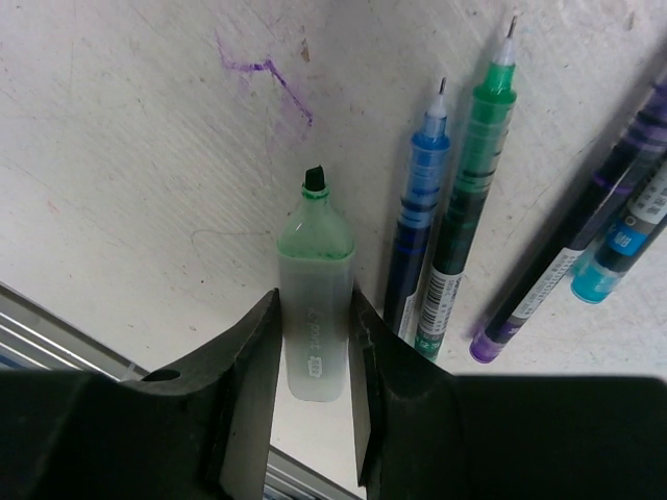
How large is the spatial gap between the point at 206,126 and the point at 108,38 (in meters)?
0.030

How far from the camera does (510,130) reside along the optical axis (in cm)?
9.4

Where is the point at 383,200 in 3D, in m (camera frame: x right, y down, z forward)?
(0.014, -0.016, 0.116)

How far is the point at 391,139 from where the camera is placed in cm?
10.3

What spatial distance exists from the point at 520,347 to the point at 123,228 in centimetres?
15.3

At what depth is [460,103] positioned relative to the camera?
9.3cm

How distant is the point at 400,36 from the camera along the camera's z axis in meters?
0.086

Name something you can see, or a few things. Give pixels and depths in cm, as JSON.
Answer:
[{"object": "thin blue pen", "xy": [419, 229], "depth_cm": 11.0}, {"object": "uncapped green highlighter", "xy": [314, 250], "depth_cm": 11.6}]

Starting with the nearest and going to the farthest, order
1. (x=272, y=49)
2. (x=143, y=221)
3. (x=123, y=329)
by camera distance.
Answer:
1. (x=272, y=49)
2. (x=143, y=221)
3. (x=123, y=329)

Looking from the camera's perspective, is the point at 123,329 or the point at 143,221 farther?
the point at 123,329

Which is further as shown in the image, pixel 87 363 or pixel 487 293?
pixel 87 363

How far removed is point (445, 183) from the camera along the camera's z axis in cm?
10.6

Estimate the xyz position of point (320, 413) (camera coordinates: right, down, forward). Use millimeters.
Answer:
(-7, 86, 223)

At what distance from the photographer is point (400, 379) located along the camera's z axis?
74mm

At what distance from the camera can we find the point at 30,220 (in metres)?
0.161

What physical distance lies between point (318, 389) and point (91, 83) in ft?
0.414

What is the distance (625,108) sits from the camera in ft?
0.281

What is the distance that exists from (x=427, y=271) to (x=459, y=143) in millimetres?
45
